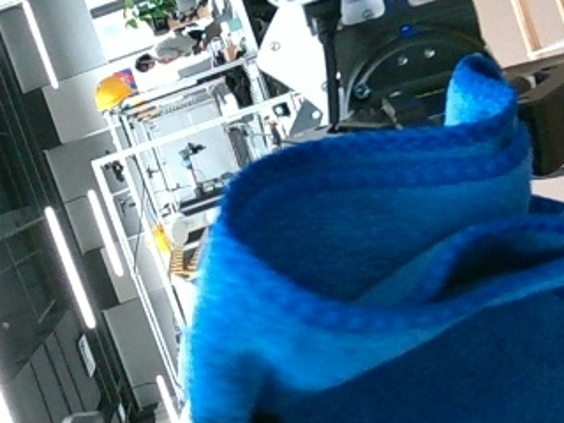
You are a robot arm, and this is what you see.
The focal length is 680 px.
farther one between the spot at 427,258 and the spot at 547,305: The spot at 547,305.
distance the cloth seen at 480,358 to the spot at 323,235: 0.049m.
